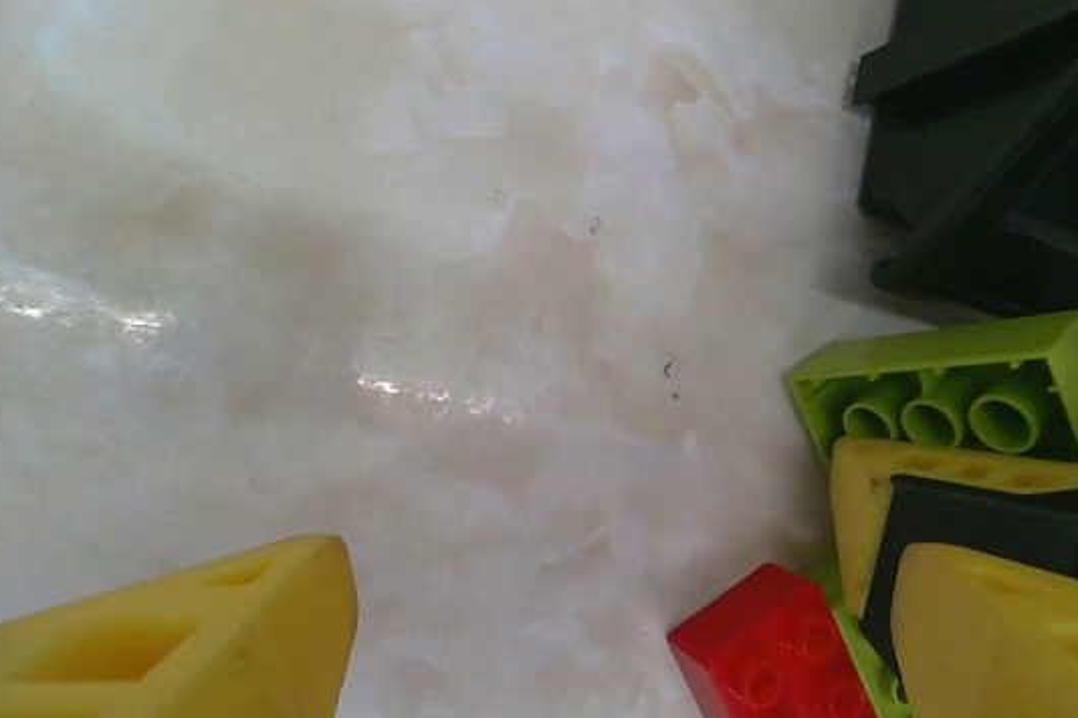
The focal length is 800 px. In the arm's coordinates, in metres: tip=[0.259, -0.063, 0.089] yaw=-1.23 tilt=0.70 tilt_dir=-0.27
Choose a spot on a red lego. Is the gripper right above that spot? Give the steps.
Red lego: at (794, 678)
Where the gripper would land: (462, 490)
Offset right in the image: about 0.066 m
Offset up in the image: about -0.040 m
Image right, in the arm's axes = (cos(yaw), sin(yaw)) = (cos(-1.23), sin(-1.23)) = (0.334, -0.942)
Image up, in the arm's axes = (-sin(yaw), cos(yaw)) = (0.942, 0.334)
Move = offset right * image right + offset up * image up = 0.066 * (0.334, -0.942) + (-0.040) * (0.942, 0.334) = (-0.016, -0.076) m
Goal = tip + move = (0.259, -0.063) + (-0.016, -0.076) = (0.243, -0.139) m
Length of the move = sqrt((-0.016)^2 + (-0.076)^2) = 0.078 m
Lined up (within 0.02 m)? 0.078 >= 0.02, so no
